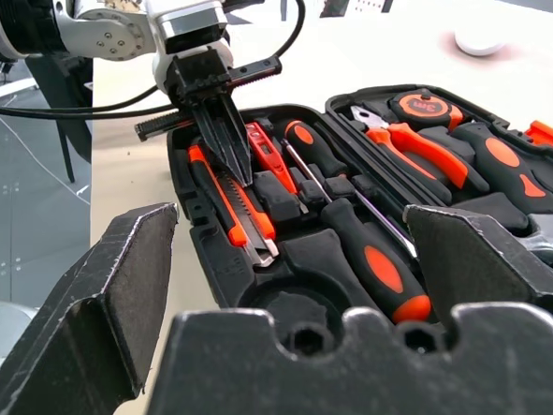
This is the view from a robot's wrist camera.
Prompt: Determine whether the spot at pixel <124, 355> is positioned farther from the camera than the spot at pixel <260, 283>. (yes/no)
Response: No.

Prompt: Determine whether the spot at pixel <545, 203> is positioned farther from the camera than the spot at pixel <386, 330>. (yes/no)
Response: Yes.

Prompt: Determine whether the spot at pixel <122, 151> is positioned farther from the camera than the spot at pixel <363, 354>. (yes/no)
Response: Yes.

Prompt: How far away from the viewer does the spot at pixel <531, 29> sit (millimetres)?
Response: 686

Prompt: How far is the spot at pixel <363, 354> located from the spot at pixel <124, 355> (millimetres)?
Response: 42

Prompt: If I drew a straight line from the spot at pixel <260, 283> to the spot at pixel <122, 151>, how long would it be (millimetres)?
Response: 213

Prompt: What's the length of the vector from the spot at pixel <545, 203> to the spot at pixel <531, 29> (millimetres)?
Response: 612

